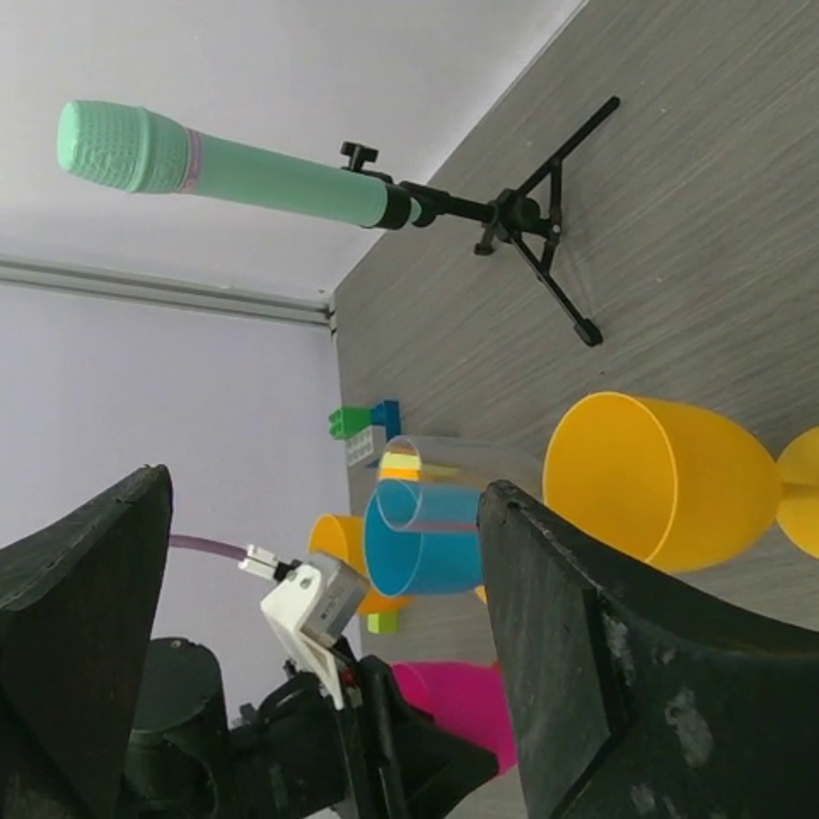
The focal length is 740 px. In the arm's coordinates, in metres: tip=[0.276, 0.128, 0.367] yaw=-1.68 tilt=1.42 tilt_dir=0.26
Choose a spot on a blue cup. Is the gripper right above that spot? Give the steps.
Blue cup: at (424, 562)
Spot straight below the gripper: right of the image
Offset right in the image ≈ -0.282 m
Offset up in the image ≈ 0.016 m
Image right, in the arm's axes = (cos(yaw), sin(yaw)) = (cos(-1.68), sin(-1.68)) = (-0.109, -0.994)
Image up, in the arm's axes = (-sin(yaw), cos(yaw)) = (0.994, -0.109)
Move = offset right × image right + offset up × image up = -0.282 × (-0.109, -0.994) + 0.016 × (0.994, -0.109) = (0.047, 0.279) m
Target = tip + move = (0.276, 0.128) + (0.047, 0.279) = (0.323, 0.407) m
Length of the move = √(0.047² + 0.279²) = 0.283 m
Lined up (within 0.02 m)? 0.283 ≥ 0.02, so no
